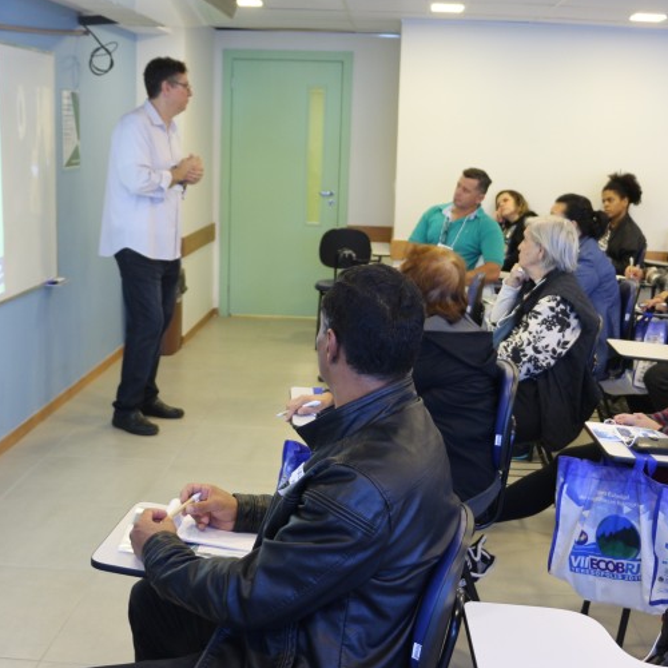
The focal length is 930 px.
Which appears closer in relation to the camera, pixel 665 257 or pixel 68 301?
pixel 68 301

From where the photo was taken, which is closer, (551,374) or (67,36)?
(551,374)

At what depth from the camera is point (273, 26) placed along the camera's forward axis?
719 centimetres

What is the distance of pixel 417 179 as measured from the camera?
266 inches

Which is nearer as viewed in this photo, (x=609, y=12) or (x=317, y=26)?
(x=609, y=12)

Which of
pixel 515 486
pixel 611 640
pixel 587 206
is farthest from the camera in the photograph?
pixel 587 206

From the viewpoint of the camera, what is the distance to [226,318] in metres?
7.83

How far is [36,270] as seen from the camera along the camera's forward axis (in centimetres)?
464

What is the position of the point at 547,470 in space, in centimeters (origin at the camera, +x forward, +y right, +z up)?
(321, 74, -47)

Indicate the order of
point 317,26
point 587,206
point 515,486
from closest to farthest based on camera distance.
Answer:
1. point 515,486
2. point 587,206
3. point 317,26

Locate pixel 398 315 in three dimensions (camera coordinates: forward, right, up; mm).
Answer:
(1641, 114, 32)

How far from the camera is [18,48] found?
4.24 m

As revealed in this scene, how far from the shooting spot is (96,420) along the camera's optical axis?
491 centimetres

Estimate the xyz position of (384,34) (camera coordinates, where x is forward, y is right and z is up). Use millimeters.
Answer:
(7361, 394, 2355)

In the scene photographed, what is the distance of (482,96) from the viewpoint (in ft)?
21.8

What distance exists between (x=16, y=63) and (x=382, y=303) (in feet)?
10.6

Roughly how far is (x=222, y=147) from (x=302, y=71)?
0.89m

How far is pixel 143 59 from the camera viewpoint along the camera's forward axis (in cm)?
605

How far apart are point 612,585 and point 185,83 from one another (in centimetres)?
318

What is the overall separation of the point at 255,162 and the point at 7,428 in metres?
3.82

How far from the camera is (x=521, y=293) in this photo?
13.2 feet

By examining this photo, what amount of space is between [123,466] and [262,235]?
3793 mm

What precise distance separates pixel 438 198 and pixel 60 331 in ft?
9.71
